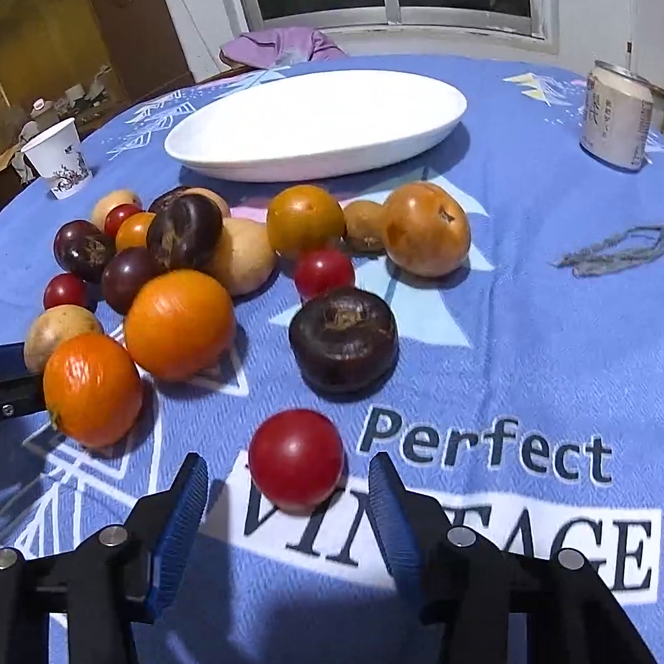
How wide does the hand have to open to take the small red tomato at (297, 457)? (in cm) Around 3.1 centimeters, I'd say.
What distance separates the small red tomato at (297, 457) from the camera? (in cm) The camera is 11.2 centimeters from the small red tomato at (297, 457).
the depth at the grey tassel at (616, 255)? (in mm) It's about 156 millimeters away.
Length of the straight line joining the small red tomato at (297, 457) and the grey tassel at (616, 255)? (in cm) 20.8 centimeters
